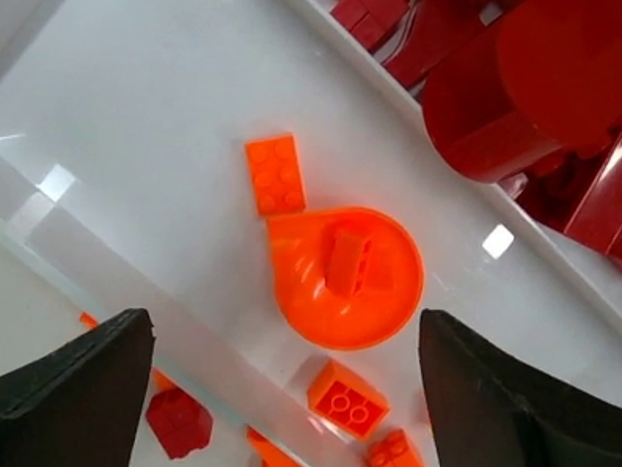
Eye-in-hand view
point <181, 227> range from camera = 20.6 cm
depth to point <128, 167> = 20.1 cm
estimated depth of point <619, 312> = 21.1 cm
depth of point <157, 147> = 20.0 cm
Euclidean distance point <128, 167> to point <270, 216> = 5.0 cm
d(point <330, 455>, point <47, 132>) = 14.2 cm
